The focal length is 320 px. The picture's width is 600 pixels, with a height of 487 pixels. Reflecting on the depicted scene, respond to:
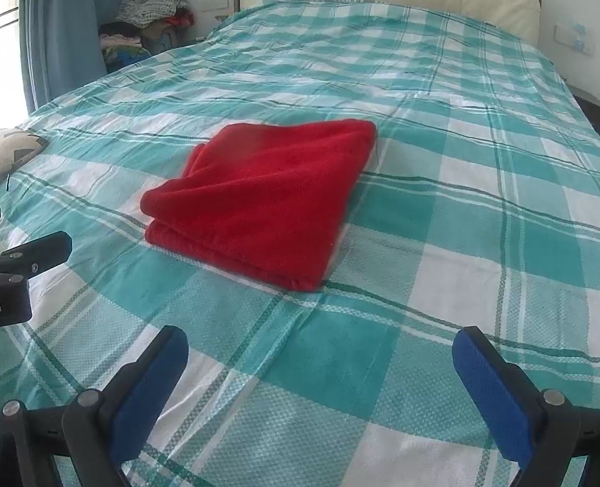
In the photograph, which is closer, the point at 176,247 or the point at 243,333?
the point at 243,333

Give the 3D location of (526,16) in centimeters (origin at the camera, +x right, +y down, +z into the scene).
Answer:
(102.3, -105.1, 90.9)

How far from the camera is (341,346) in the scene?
204 millimetres

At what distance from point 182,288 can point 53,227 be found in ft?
0.778

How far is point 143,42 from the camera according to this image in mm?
1668

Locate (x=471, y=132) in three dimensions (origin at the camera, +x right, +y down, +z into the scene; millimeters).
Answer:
(276, -180, 442)

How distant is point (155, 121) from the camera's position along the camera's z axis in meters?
0.522

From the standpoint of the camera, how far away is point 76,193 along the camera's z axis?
1.238ft

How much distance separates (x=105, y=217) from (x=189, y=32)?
222.8 centimetres

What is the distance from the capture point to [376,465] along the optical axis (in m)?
0.143

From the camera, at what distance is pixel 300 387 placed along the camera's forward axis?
0.184m

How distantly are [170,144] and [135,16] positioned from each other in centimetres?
197.8

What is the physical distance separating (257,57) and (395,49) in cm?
50.4

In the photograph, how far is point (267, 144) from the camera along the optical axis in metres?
0.371

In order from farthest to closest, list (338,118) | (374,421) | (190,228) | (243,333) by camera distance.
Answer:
1. (338,118)
2. (190,228)
3. (243,333)
4. (374,421)

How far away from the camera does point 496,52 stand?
0.944m

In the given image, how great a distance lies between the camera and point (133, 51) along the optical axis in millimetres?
1609

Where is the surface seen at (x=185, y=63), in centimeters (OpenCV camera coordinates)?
(-42.9, -65.4, 98.9)

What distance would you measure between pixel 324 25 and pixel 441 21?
51.6 cm

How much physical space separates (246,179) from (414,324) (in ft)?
0.625

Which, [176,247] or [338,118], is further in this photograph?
[338,118]

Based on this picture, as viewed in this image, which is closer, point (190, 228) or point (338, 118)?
point (190, 228)

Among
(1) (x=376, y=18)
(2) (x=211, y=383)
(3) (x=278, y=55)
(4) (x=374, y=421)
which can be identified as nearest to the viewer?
(4) (x=374, y=421)
